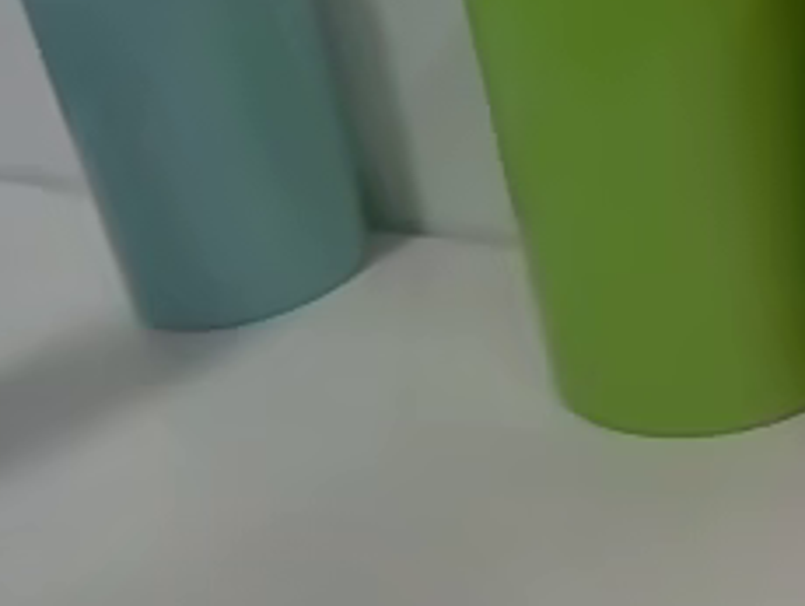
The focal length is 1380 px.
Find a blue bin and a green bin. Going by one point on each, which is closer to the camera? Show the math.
Blue bin: pixel (194, 75), depth ≈ 69.7 cm
Green bin: pixel (666, 89), depth ≈ 50.0 cm
Comparison: 50.0 < 69.7
Closer to the camera: green bin
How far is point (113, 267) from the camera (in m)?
0.89
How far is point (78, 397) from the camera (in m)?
0.73
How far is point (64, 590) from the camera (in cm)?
56.3
